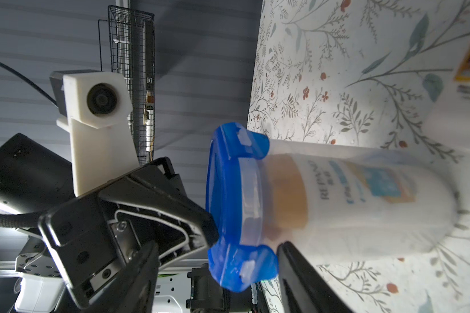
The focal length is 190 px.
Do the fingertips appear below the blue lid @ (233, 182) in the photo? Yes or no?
yes
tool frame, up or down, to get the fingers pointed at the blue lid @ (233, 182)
up
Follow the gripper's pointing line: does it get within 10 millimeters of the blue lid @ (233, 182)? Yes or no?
no
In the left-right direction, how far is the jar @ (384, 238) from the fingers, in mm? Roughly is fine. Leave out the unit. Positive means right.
97
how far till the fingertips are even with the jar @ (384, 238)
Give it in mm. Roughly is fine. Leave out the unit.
16
